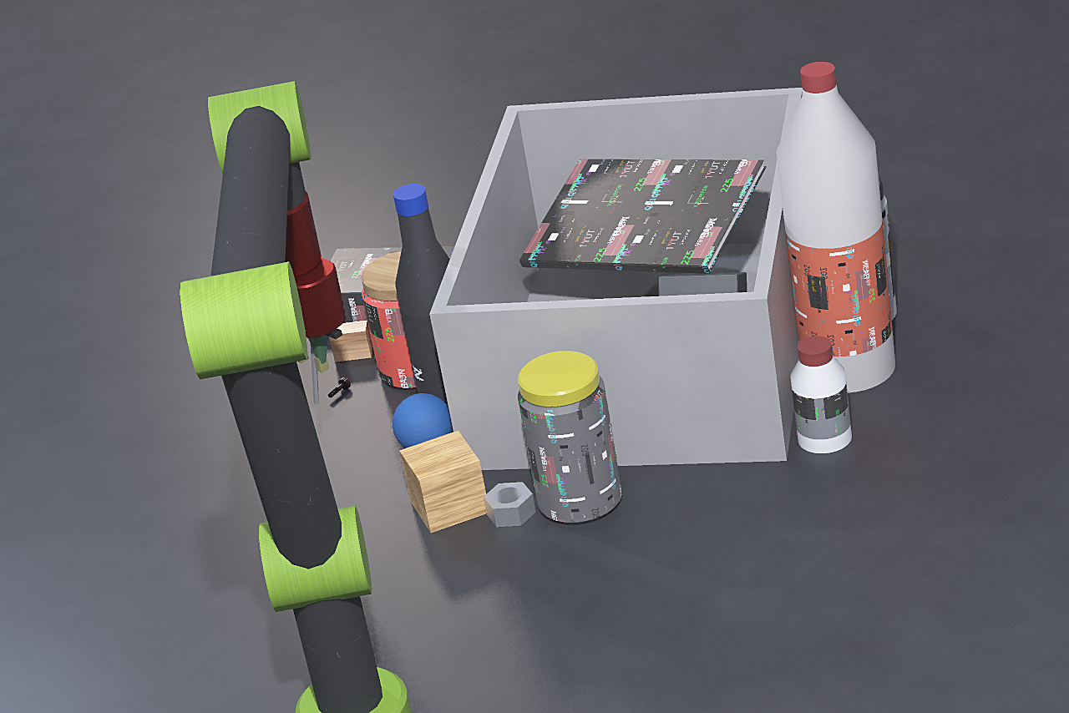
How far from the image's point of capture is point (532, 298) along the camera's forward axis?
101.14 inches

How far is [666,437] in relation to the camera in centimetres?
227.1

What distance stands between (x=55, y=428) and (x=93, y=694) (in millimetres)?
441

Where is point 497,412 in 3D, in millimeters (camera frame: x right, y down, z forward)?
(-34, 51, 2287)

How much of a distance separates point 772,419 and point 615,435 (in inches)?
5.68

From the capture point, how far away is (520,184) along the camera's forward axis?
8.392 feet

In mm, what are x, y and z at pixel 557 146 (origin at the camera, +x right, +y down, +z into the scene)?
(23, -213, 2572)

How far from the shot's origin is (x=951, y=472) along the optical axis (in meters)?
2.210

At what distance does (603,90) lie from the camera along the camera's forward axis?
2955mm

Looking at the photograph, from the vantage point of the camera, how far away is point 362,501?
7.586 ft

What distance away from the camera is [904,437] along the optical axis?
2267 millimetres

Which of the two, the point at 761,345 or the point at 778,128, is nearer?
the point at 761,345

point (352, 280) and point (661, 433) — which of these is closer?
point (661, 433)

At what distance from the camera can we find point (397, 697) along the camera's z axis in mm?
2008

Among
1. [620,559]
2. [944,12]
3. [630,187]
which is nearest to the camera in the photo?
[620,559]

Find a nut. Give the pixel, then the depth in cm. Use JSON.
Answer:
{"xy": [509, 504], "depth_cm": 223.6}

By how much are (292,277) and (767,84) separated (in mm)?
1259

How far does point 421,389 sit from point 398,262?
129 millimetres
